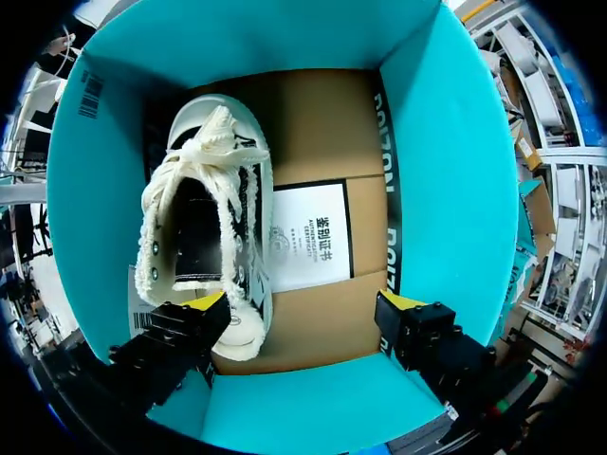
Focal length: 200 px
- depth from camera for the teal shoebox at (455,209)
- About 12.1 centimetres
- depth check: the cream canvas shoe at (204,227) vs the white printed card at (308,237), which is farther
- The white printed card
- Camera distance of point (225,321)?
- About 9.8 centimetres
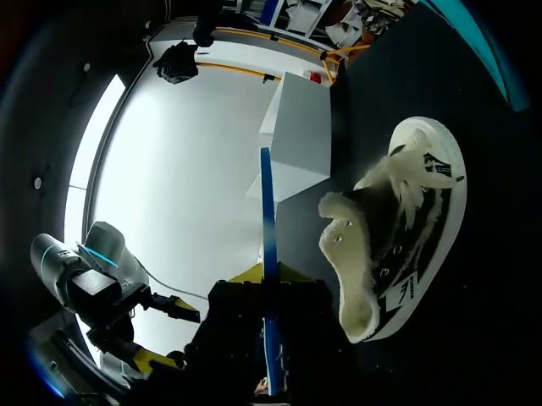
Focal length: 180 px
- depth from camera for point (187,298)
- About 136.3 centimetres
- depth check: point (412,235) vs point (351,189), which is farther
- Point (351,189)
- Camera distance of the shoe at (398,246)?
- About 10.1 centimetres
